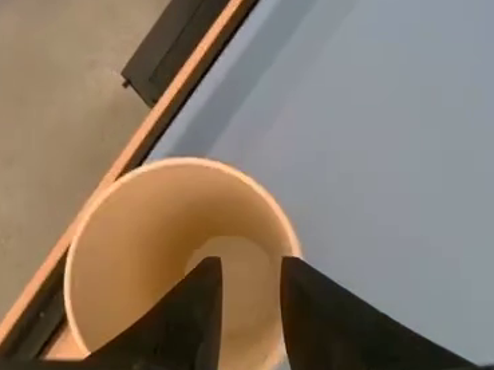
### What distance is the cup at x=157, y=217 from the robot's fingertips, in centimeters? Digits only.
8.7

